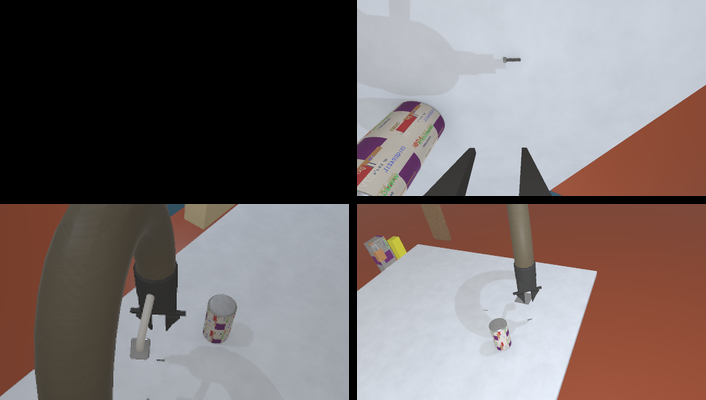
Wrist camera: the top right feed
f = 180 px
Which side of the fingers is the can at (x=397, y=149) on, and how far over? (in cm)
left: 11.2 cm

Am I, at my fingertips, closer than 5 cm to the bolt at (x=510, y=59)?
no

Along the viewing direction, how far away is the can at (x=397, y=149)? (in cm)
17.4 cm

